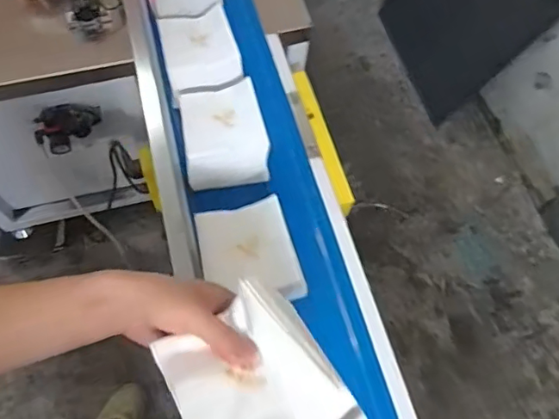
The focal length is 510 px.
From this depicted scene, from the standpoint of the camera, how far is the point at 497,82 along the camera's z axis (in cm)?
155.1

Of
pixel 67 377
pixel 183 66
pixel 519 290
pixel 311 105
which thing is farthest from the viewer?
pixel 519 290

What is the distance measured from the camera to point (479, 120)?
65.40 inches

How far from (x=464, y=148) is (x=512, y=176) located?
16.8 centimetres

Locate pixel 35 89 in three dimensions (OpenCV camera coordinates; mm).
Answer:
(-438, -217, 850)

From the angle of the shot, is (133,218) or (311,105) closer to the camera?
(311,105)

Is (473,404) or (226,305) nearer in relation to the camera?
(226,305)

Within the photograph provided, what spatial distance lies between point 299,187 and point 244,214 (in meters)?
0.159

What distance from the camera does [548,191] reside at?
5.197 ft

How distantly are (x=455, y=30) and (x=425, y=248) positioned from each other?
725 mm

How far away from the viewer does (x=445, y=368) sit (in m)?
1.453

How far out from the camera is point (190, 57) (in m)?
0.777

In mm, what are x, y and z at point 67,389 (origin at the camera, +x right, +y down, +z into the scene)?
(-558, 458, 1354)

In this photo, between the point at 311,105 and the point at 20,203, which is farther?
the point at 20,203

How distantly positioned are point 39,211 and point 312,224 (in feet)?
3.118

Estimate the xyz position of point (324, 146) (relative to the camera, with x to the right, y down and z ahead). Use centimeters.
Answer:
(7.1, -11.1, 86.7)

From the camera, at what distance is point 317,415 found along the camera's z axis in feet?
1.348

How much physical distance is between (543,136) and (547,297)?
1.477 feet

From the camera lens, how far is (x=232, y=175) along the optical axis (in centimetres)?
74.5

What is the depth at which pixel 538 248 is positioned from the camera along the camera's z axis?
1597mm

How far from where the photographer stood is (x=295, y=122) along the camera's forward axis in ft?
2.738

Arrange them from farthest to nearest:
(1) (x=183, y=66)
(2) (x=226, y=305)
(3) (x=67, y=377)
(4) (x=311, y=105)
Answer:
(3) (x=67, y=377)
(4) (x=311, y=105)
(1) (x=183, y=66)
(2) (x=226, y=305)

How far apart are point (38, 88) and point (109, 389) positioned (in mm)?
850
